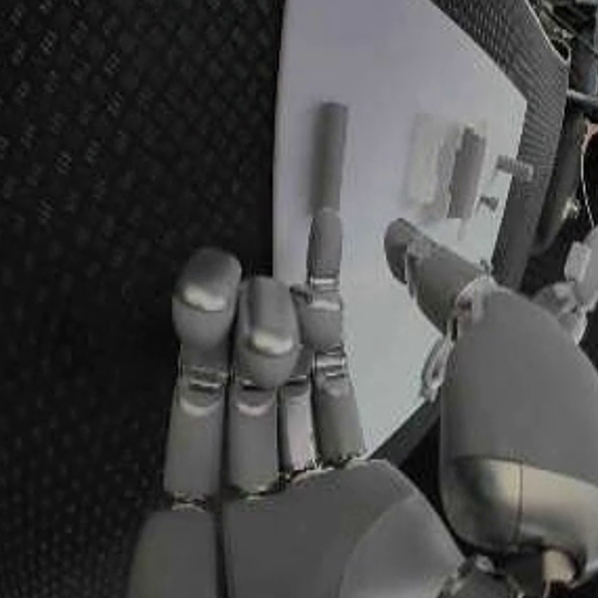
1. Taking 6 cm as the threshold, is the bar at (328, 156) beyond it from the camera? Format: JSON
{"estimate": true}
2. The surface at (267, 84) is how far from the bar at (328, 156) (centimetres)? A rough figure will do. Format: JSON
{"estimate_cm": 4}
3. How far does the surface at (380, 357) lie from the point of view of this shot (centimetres)? A rough figure will do. Format: JSON
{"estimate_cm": 26}
4. From this vantage point, how far off is the surface at (422, 156) (centimetres)? A rough figure will do. Format: JSON
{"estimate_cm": 18}
